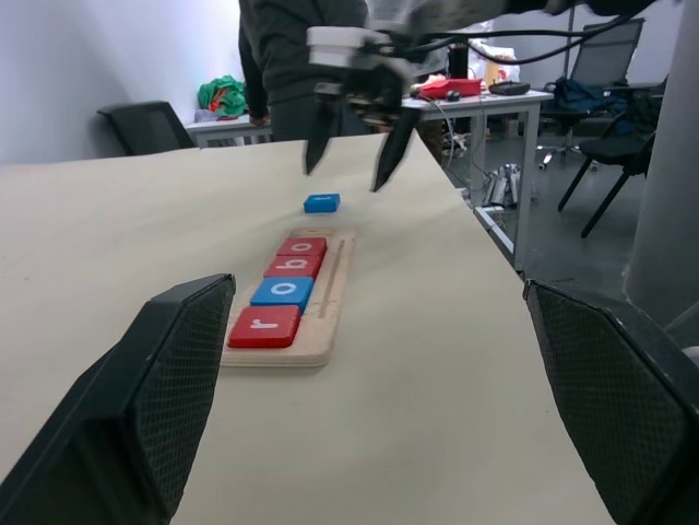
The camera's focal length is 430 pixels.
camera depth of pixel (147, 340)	7 centimeters
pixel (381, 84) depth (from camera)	35 centimeters
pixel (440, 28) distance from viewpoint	35 centimeters
